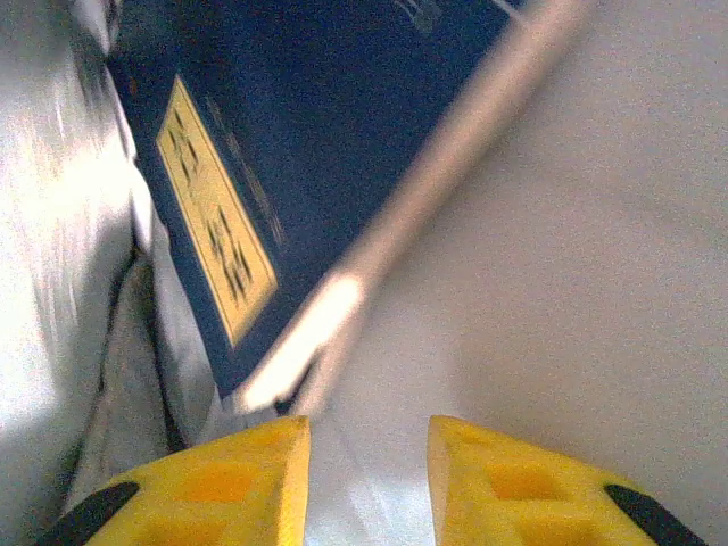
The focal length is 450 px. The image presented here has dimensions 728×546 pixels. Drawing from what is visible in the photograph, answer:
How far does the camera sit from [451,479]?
0.229 ft

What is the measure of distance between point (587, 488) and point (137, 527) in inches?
2.39

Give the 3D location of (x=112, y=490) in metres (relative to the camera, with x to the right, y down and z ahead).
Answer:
(-0.036, 0.031, 0.062)

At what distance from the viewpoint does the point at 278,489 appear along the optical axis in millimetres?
65

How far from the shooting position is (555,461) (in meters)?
0.070

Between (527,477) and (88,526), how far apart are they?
0.062 metres

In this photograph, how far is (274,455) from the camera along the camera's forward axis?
0.073 metres

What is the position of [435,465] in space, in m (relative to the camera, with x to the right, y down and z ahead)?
(0.012, 0.037, 0.082)

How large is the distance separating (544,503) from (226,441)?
52 millimetres

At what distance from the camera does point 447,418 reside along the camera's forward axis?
8.7 centimetres

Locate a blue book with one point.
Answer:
(319,125)

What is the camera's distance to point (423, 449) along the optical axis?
0.107 metres

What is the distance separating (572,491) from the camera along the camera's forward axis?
62 millimetres

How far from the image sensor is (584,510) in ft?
0.191
